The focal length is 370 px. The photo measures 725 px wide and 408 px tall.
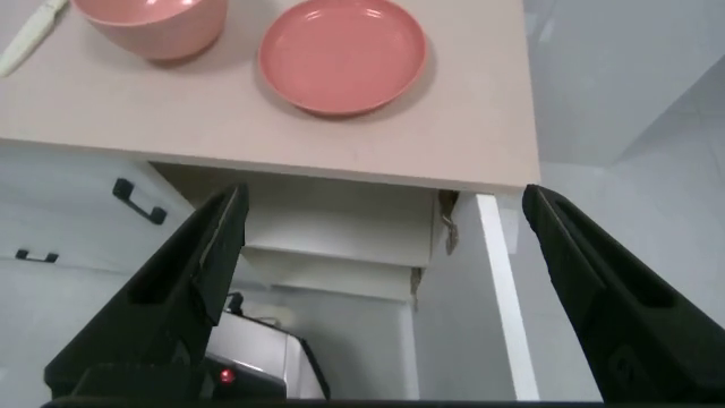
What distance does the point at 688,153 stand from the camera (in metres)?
1.152

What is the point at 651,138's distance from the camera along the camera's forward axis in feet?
3.876

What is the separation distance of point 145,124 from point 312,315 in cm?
73.8

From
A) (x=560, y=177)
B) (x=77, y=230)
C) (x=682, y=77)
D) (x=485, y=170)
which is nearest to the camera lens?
(x=485, y=170)

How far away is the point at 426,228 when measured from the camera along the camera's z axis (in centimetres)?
67.4

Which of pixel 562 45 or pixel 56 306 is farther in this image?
pixel 56 306

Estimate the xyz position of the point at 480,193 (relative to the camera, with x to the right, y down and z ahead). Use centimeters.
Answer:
(11.0, -1.0, 33.3)

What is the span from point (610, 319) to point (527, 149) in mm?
281

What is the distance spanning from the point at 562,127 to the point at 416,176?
87.6 centimetres

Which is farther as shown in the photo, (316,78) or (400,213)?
(400,213)

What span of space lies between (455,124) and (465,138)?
0.018 meters

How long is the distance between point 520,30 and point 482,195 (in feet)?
0.701

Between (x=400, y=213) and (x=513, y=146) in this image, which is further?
(x=400, y=213)

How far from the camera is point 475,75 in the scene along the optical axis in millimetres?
378

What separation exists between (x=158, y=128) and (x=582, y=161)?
119.5cm

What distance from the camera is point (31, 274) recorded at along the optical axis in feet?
3.556

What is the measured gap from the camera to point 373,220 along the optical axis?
2.252ft

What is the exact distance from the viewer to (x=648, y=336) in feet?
0.228

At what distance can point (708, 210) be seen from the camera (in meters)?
1.077

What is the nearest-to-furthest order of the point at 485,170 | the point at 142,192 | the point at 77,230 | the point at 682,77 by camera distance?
the point at 485,170 < the point at 142,192 < the point at 77,230 < the point at 682,77

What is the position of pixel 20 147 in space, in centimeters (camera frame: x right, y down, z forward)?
(-34.9, -5.8, 37.8)

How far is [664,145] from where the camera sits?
1.168m

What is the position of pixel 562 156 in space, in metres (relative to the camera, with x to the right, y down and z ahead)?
(0.628, -0.146, 1.132)
